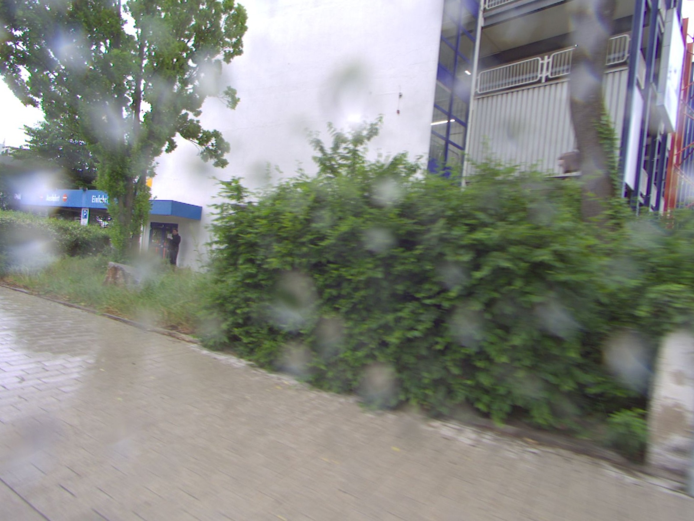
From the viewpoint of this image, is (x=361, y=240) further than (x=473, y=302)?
Yes

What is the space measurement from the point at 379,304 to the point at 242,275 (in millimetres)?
1849

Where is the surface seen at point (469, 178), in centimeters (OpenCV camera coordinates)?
(131, -84, 457)

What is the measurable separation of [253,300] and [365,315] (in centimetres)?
167

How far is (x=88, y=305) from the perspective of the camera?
315 inches

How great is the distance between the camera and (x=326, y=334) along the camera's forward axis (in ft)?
15.8

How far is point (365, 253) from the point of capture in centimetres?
472

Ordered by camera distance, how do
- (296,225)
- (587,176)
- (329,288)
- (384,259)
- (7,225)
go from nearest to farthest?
(587,176)
(384,259)
(329,288)
(296,225)
(7,225)

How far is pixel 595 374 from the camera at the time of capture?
444 centimetres

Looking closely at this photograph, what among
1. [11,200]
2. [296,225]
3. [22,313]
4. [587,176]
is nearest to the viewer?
[587,176]

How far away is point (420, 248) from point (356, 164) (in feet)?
4.76

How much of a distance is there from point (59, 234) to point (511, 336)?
1677cm

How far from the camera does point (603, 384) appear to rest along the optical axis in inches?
158

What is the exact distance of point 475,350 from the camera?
13.0 feet

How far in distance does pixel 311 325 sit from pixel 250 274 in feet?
3.64

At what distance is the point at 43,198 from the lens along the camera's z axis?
27.6 metres

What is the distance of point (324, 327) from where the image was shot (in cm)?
476

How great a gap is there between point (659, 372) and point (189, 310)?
595 cm

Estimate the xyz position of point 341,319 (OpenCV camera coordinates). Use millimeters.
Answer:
(-64, 624, 4694)

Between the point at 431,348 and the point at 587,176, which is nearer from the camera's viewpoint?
the point at 587,176

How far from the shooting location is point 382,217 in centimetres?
457

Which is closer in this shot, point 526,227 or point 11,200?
point 526,227

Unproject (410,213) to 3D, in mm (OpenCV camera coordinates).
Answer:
(710, -501, 4800)
